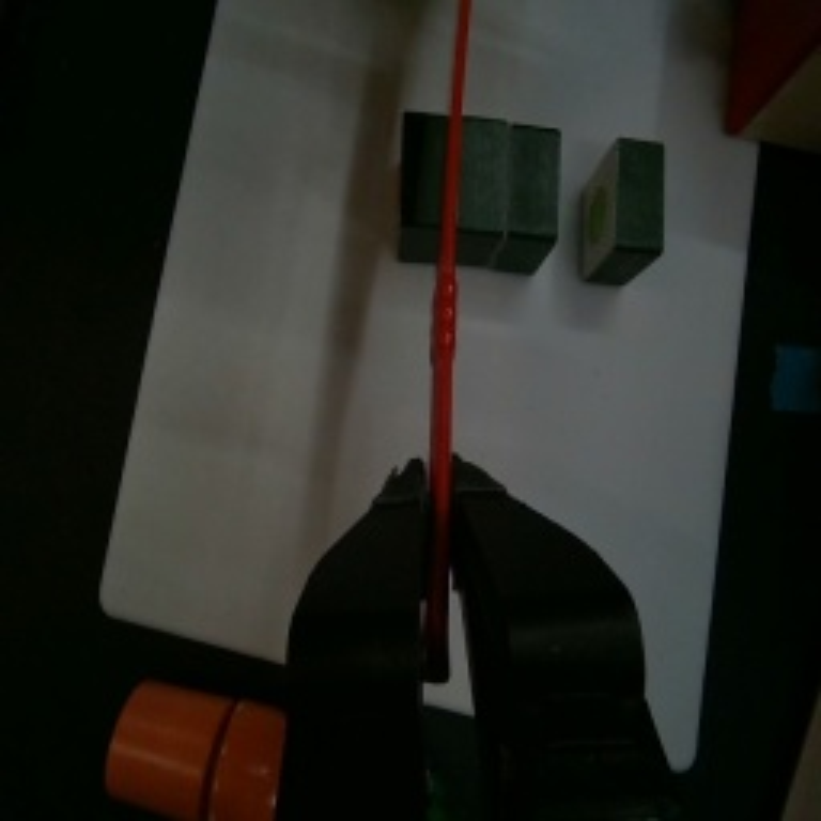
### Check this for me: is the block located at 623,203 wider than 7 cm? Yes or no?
no

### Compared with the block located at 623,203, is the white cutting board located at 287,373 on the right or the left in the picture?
left

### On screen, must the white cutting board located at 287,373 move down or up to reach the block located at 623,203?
up

